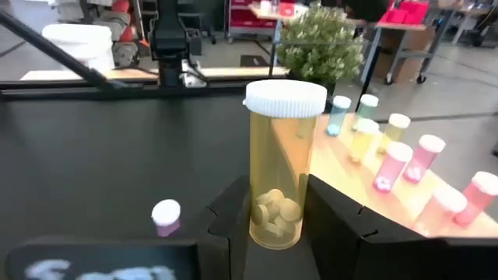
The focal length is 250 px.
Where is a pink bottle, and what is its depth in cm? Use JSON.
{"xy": [431, 144], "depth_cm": 31.9}
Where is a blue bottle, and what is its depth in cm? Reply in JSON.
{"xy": [341, 102], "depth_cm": 39.8}
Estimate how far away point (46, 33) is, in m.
1.838
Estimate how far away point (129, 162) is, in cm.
39.5
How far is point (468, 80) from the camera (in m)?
3.596
